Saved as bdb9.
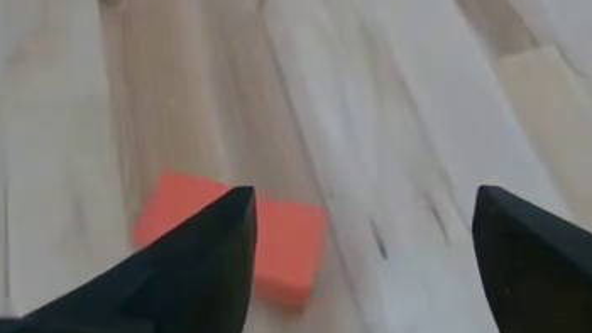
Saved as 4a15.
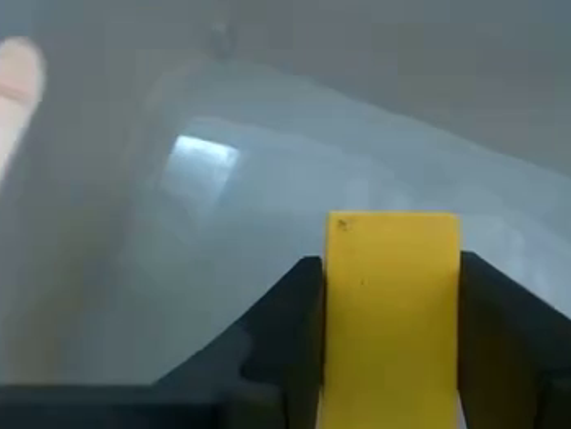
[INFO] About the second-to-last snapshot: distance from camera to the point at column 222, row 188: 19.6 centimeters
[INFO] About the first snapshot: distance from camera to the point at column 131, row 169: 23.0 centimeters
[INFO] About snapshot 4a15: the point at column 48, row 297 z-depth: 16.0 centimeters
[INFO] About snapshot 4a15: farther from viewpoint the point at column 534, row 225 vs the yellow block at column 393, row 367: the point at column 534, row 225
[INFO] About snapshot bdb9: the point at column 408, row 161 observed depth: 23.5 centimeters
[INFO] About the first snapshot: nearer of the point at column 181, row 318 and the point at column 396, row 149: the point at column 181, row 318
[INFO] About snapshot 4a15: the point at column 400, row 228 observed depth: 9.5 centimeters
